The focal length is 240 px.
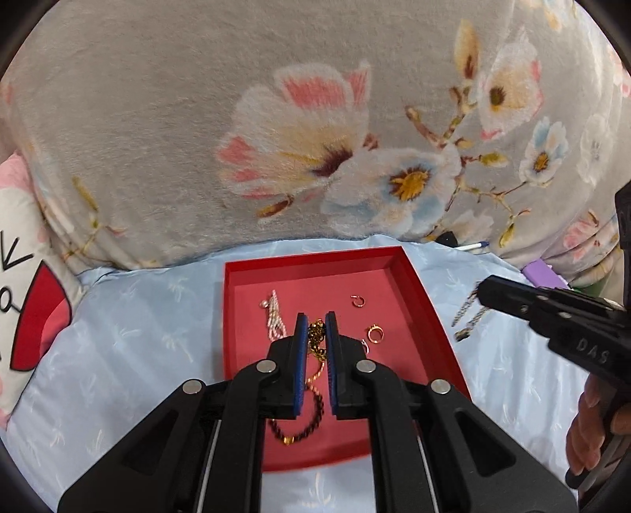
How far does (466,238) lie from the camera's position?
1.469 ft

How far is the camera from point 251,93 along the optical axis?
19.9 cm

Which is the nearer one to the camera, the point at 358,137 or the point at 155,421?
the point at 155,421

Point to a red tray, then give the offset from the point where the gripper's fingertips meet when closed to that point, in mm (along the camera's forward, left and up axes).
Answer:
(430, 312), offset (138, -141, -34)

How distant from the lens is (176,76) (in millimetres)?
162

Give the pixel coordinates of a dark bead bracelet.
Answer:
(300,430)

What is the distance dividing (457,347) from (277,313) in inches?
10.07

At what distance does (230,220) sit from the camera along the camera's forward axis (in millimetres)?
331

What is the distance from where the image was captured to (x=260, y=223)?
34.5 cm

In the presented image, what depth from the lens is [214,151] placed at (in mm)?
243

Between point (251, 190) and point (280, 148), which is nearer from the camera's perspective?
point (280, 148)

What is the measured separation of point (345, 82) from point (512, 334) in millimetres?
460

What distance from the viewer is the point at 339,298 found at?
322 mm

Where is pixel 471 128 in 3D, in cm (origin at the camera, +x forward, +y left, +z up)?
(25.2, -21.8, 17.7)

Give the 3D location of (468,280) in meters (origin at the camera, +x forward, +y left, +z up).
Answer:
(0.359, -0.265, -0.042)

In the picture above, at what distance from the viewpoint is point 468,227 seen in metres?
0.427

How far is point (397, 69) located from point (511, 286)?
0.235 m

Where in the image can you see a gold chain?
(316, 339)

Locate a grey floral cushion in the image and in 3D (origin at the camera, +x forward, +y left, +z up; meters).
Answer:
(316, 138), at (0.256, -0.001, 0.134)

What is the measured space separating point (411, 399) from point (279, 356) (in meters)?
0.051
